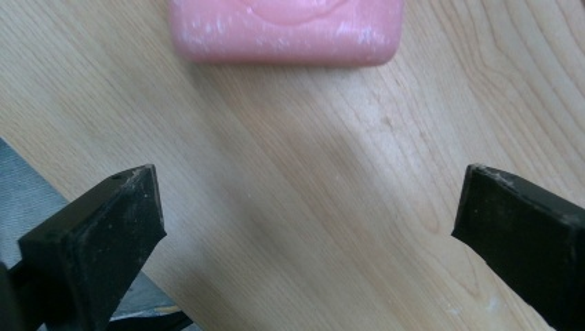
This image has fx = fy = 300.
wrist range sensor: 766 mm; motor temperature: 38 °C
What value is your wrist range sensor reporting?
766 mm
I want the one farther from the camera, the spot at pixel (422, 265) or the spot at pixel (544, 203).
the spot at pixel (422, 265)
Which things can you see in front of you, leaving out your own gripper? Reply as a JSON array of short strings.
["pink soap-like bar", "wood-grain surface", "blue-grey fabric"]
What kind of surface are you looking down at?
It is a light brown surface with a wood grain, such as a table top.
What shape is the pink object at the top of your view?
The part in view looks like a rectangular bar with rounded corners.
